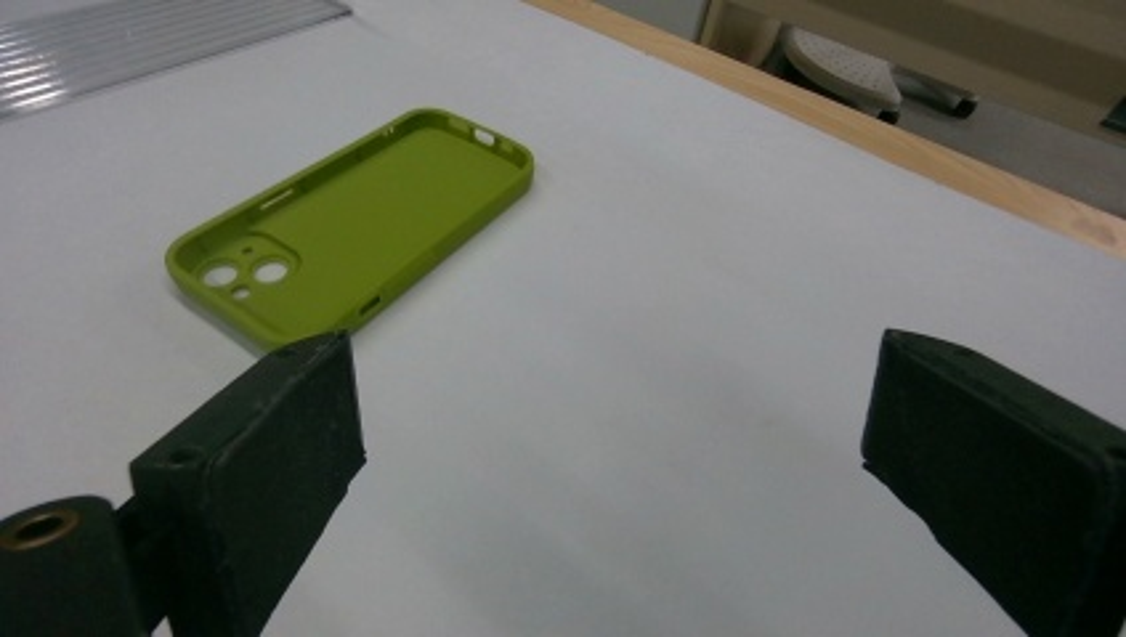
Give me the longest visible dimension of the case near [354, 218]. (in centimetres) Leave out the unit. 15.4
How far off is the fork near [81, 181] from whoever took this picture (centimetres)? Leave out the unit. no fork in this image
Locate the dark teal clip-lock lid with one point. dark teal clip-lock lid not visible
